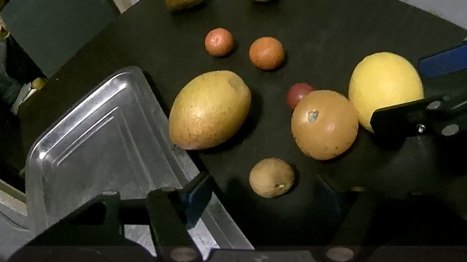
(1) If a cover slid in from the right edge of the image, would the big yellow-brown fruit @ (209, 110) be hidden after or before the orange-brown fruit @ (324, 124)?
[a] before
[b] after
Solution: [b]
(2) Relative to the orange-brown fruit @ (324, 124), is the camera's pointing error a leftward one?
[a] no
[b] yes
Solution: [b]
